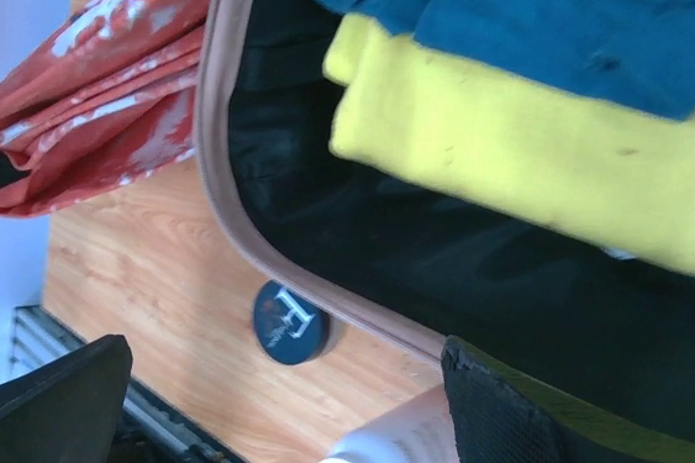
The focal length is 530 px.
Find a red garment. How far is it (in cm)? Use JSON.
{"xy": [85, 115], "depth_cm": 32.1}
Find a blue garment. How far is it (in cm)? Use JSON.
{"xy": [657, 48], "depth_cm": 18.1}
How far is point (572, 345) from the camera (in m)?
0.22
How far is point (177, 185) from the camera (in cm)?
48.2
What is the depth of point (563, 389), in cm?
20.0
